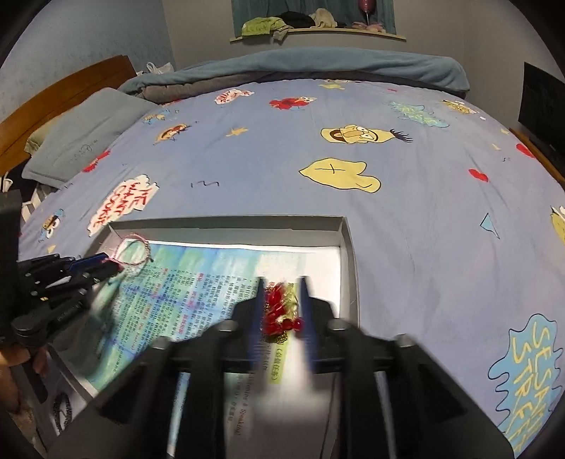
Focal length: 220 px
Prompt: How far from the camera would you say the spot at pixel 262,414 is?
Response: 0.101 metres.

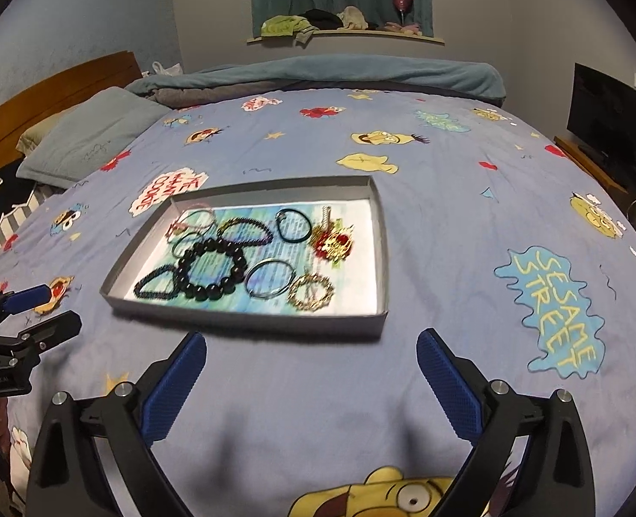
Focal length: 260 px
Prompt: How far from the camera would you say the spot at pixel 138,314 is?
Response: 0.219 metres.

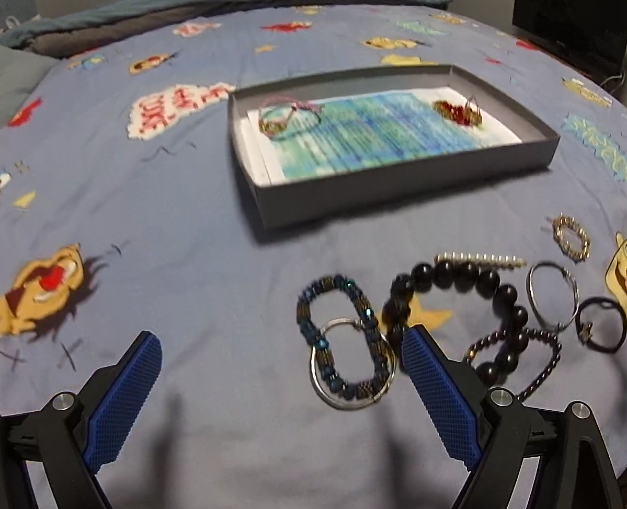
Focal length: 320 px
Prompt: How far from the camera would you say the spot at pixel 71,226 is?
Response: 0.222 metres.

